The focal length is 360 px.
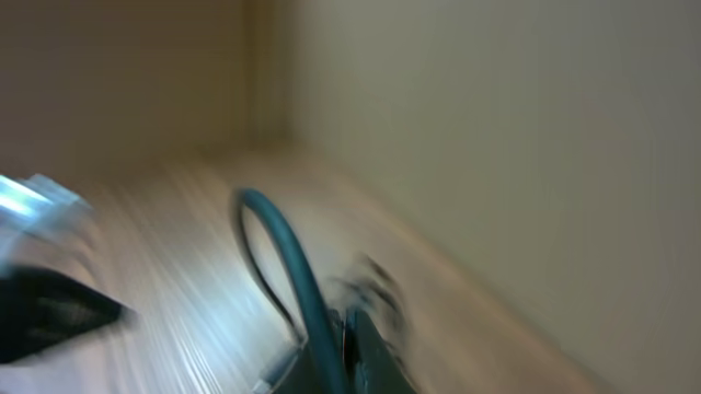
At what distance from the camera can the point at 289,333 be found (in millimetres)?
608

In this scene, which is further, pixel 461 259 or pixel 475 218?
pixel 461 259

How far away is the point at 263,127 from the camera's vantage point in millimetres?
1043

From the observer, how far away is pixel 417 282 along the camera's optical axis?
28.42 inches

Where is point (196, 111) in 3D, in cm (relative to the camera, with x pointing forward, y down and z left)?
(87.9, -21.1, 37.3)

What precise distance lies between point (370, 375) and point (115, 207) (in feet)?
2.80

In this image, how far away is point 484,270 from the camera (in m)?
0.72

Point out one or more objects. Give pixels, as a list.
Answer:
- blurred cables (378, 289)
- thicker teal-black lead (279, 257)

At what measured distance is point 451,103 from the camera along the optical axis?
0.64 m

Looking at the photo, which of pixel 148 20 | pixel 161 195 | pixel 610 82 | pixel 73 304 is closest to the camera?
pixel 73 304

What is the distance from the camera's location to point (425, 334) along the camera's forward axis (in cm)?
64.2

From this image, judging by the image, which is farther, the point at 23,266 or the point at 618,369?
the point at 618,369

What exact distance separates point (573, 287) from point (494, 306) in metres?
0.16

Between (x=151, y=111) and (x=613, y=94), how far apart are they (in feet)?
2.85

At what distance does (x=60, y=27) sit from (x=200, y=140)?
0.36 meters

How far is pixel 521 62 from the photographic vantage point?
0.52m

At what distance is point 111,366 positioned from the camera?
532 millimetres

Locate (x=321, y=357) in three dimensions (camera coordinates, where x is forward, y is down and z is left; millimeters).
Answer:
(66, 30, 5)
